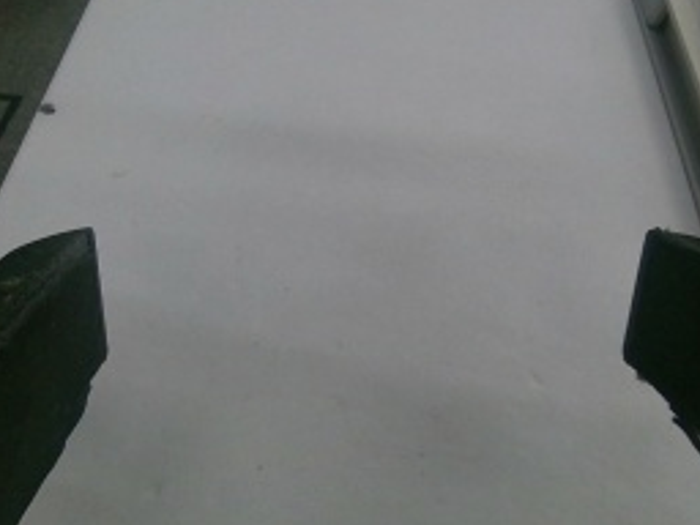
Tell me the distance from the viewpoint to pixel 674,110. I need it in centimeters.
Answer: 17.2 centimeters
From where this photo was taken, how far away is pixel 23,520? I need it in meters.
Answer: 0.104 meters
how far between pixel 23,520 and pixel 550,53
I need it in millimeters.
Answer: 180 millimeters
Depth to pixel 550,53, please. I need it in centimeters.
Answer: 18.1 centimeters
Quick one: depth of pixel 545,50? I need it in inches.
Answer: 7.1 inches
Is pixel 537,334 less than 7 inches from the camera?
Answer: yes
